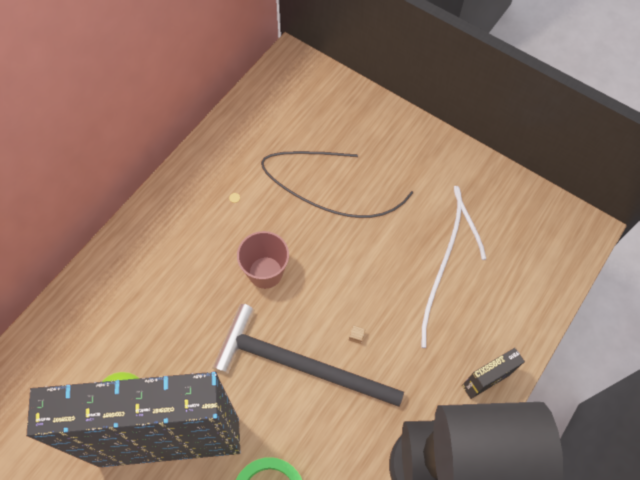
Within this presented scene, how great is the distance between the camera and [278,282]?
1.14 metres

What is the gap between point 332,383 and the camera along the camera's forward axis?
3.519 ft

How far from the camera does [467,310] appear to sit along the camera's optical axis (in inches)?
44.35

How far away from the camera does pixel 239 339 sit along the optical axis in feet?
3.52

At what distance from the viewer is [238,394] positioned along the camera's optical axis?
1063 millimetres

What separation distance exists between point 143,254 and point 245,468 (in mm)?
396

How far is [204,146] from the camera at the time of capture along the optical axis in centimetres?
125.1

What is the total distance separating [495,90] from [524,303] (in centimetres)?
35.4

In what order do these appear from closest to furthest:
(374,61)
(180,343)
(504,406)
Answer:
1. (504,406)
2. (180,343)
3. (374,61)

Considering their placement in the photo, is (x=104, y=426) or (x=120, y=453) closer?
(x=104, y=426)

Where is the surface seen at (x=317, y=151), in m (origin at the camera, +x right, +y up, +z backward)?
(-0.005, 0.160, -1.245)

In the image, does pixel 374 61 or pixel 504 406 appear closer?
pixel 504 406

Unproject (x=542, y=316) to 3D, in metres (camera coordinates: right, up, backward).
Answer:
(0.364, -0.125, -1.124)

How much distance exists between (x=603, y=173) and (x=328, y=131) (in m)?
0.48

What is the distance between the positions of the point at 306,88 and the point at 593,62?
1581mm

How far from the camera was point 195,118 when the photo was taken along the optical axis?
4.326 feet

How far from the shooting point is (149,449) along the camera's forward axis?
910 millimetres
